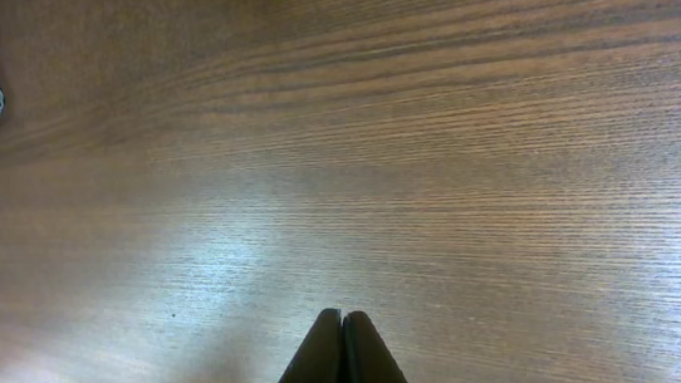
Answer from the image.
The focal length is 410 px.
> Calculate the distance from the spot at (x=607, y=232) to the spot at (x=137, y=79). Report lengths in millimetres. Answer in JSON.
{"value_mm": 315}
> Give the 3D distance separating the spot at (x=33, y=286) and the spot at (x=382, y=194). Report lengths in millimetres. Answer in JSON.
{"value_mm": 454}
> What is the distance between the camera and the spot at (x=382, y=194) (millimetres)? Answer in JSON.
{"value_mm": 245}
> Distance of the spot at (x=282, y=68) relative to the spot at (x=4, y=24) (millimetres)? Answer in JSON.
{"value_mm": 276}
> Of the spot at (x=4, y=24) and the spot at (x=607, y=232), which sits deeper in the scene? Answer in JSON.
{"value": "spot at (x=4, y=24)"}
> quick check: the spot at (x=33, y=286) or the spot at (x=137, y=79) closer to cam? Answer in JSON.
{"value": "spot at (x=137, y=79)"}
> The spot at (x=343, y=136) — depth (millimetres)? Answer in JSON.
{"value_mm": 243}
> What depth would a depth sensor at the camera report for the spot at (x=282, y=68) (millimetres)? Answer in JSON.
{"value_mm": 246}
